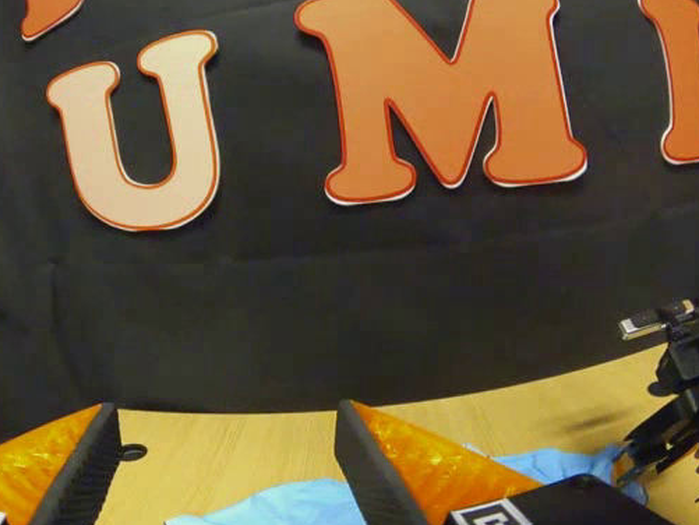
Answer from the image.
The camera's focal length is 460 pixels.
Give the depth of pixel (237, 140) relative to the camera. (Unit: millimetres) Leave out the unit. 582
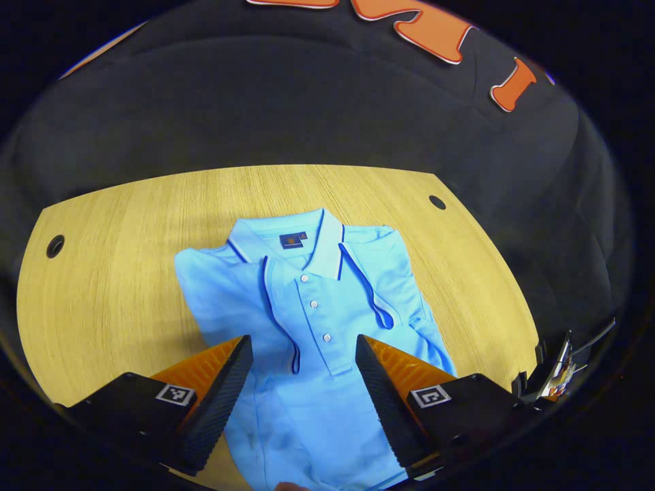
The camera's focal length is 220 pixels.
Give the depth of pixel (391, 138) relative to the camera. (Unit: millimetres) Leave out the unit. 405
